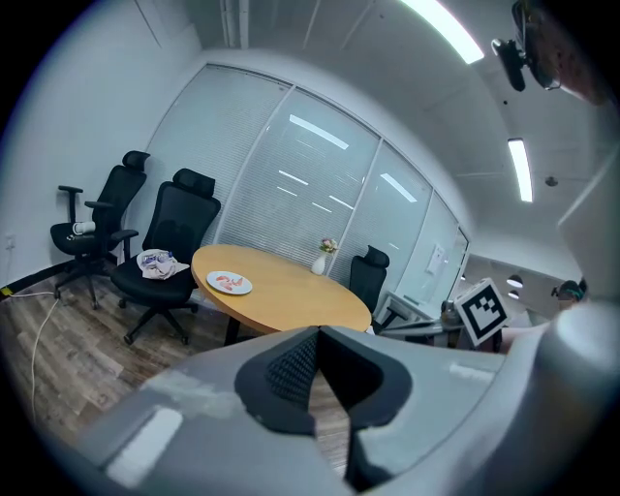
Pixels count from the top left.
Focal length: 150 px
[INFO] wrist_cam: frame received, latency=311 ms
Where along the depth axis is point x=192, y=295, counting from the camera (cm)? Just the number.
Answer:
114.1
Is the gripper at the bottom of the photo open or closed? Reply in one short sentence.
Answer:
The gripper is open, with a gap between its jaws.
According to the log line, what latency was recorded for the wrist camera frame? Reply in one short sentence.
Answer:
The recorded latency was 311 ms.
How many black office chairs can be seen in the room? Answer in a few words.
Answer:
Three chairs.
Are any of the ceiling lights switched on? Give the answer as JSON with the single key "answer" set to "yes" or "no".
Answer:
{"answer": "yes"}
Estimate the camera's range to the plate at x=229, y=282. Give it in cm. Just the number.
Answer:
44.1
